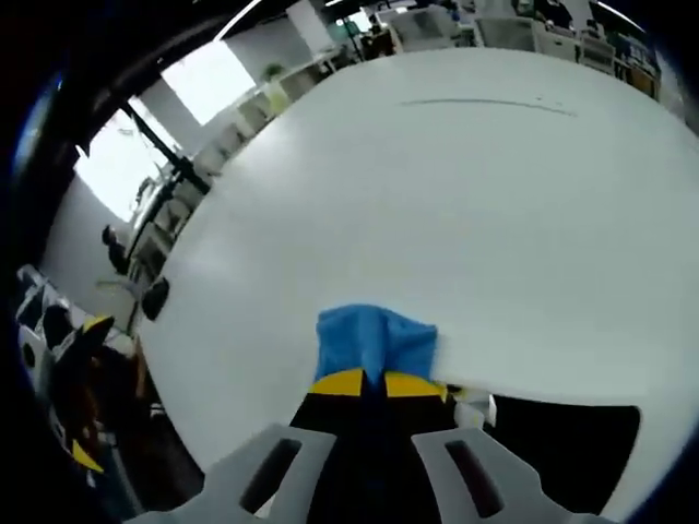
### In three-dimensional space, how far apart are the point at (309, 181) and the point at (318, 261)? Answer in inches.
5.2

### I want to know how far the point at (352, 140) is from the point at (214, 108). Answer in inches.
174.5

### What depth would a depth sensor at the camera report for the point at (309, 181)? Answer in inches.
10.9

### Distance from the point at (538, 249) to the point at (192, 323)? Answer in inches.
14.8

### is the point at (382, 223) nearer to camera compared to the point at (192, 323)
yes

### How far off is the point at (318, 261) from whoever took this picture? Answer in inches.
7.9

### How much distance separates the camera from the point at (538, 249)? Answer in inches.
5.1

